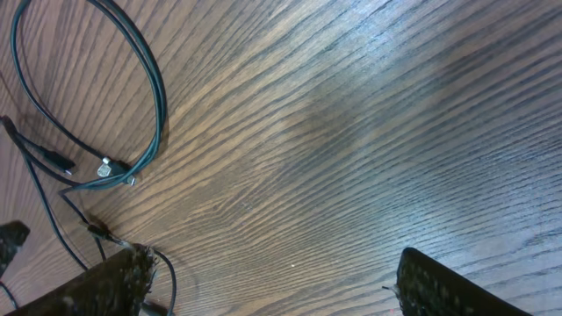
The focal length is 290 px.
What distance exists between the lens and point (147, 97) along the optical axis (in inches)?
8.13

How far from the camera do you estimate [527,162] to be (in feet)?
0.422

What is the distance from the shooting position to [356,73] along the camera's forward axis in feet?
0.471

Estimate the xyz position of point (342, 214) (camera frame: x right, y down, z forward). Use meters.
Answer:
(0.040, 0.036, 0.179)

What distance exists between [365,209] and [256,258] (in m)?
0.102

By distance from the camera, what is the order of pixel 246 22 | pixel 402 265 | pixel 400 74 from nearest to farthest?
pixel 402 265, pixel 400 74, pixel 246 22

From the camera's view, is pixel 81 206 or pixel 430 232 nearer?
pixel 430 232

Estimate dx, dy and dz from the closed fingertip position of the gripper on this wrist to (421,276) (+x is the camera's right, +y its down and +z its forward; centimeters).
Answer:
(4.1, 0.0, -1.3)

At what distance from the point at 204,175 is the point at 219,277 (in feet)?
0.342

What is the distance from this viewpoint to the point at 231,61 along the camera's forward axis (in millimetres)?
169

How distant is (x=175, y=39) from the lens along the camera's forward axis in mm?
178

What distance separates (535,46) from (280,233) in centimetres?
16.9

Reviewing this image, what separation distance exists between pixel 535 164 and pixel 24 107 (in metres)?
0.399

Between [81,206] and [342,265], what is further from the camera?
[81,206]

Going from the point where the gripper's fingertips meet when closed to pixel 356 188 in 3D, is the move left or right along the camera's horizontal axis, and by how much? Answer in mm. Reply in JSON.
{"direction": "right", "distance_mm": 46}

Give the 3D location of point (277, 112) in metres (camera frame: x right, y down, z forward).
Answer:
(0.000, -0.026, 0.169)

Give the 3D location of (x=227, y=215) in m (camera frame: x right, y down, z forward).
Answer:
(-0.039, 0.045, 0.220)

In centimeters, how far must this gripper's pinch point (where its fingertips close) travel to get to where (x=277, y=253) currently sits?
12.5

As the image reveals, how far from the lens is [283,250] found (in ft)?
0.692

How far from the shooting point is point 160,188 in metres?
0.240

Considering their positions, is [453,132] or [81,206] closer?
[453,132]

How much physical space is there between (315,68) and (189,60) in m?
0.083

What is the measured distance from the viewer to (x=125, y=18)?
18.7 cm

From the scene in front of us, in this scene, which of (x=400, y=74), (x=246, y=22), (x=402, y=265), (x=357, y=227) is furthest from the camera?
(x=357, y=227)

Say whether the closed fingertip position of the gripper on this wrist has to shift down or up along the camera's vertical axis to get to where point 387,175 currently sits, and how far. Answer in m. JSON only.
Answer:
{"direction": "up", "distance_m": 0.024}

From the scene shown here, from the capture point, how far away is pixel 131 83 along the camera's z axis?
20.8 cm

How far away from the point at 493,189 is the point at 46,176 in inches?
15.80
